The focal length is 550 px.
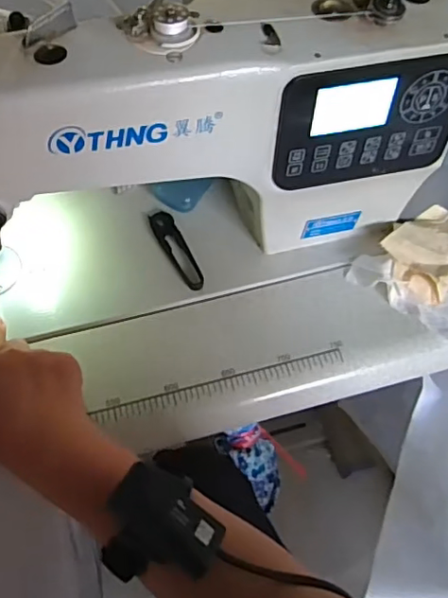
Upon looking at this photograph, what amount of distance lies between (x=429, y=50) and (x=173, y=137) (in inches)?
7.38

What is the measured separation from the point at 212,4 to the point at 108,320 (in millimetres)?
281

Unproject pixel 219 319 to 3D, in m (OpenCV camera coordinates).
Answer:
(-0.005, 0.017, 0.510)

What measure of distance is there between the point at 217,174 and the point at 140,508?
24.3cm

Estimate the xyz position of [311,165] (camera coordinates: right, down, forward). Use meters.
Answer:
(0.068, -0.107, 0.436)

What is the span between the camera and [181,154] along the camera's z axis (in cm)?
39.9

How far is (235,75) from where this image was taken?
359 mm

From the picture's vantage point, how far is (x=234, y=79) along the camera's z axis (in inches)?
14.24

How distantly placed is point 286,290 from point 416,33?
24.8 centimetres

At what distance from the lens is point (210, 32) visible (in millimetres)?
369

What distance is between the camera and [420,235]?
0.560 meters

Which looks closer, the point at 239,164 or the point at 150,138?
the point at 150,138

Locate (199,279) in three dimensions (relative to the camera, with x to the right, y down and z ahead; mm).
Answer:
(-24, -20, 526)

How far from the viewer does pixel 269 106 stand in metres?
0.387

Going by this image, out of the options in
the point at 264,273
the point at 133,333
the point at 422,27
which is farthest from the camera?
the point at 264,273

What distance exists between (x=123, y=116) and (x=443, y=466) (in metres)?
0.531

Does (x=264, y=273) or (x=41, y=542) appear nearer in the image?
(x=41, y=542)

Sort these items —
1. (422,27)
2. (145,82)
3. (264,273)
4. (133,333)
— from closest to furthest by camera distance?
1. (145,82)
2. (422,27)
3. (133,333)
4. (264,273)

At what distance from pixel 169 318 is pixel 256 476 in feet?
0.933

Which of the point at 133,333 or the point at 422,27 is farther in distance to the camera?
the point at 133,333

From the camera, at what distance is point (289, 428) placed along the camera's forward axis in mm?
1260

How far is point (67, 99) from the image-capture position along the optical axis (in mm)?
344

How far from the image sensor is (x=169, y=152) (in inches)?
15.53
